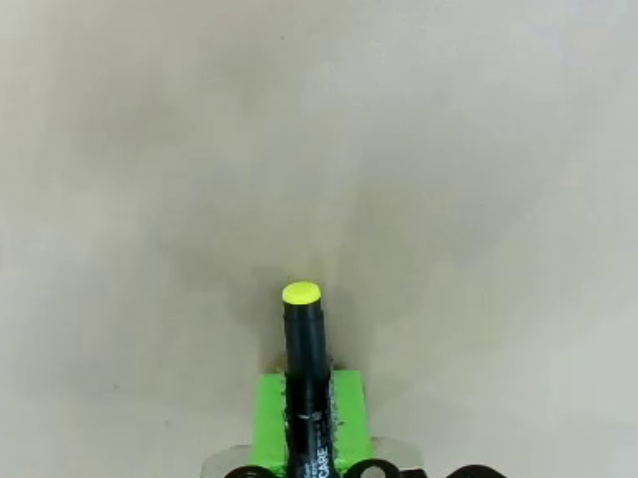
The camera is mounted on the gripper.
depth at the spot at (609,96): 13.4 cm
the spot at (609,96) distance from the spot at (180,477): 16.3 cm
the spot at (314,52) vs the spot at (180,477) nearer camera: The spot at (314,52)
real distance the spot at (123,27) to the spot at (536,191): 10.6 cm
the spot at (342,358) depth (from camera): 15.8 cm
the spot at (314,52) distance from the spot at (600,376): 12.6 cm
